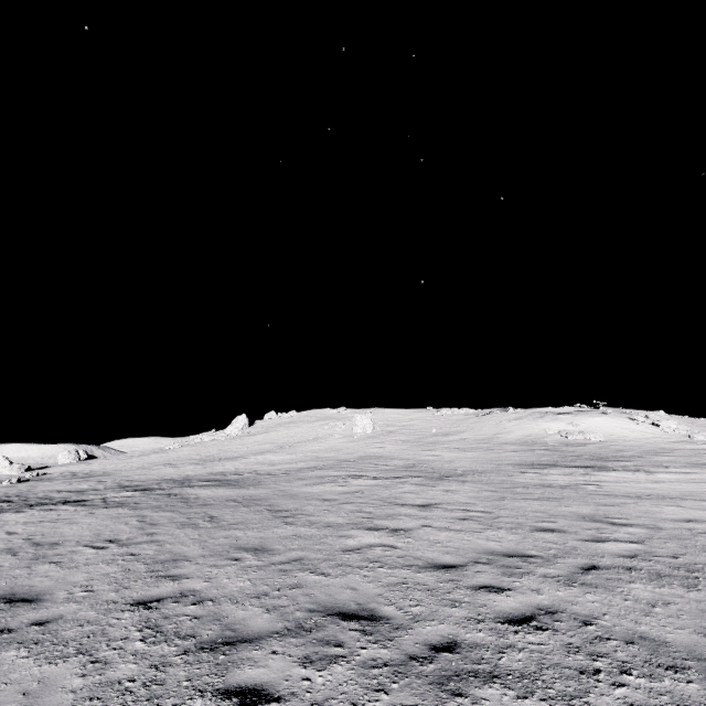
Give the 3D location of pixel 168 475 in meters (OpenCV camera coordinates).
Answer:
(-14.17, 9.43, 27.06)

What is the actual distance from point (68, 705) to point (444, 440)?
33.2 m

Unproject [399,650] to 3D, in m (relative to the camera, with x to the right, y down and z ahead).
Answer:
(0.57, 3.64, 4.32)

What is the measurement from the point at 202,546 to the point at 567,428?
33.5 metres

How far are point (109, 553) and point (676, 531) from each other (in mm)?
13977

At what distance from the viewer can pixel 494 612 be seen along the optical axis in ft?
16.9

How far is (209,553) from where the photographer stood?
8.27 meters

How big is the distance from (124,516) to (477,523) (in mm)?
11922

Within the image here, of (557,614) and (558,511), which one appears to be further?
(558,511)

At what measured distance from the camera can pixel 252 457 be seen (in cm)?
3575

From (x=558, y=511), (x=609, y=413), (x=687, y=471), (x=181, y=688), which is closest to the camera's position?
(x=181, y=688)

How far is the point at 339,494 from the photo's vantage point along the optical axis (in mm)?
15102

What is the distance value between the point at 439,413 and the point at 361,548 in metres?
45.5

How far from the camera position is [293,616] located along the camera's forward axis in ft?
17.1

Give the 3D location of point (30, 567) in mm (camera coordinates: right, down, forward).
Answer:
(-7013, 4663, 7672)

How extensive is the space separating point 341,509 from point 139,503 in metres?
9.17

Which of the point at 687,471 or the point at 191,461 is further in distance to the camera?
the point at 191,461

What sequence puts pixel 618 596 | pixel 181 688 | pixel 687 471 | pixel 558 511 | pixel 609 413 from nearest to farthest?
pixel 181 688 < pixel 618 596 < pixel 558 511 < pixel 687 471 < pixel 609 413

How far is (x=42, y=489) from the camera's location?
2342 centimetres

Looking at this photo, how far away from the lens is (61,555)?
8.44 meters

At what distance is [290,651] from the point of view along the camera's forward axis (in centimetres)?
436

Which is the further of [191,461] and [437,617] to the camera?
[191,461]

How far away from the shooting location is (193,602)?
5.76m
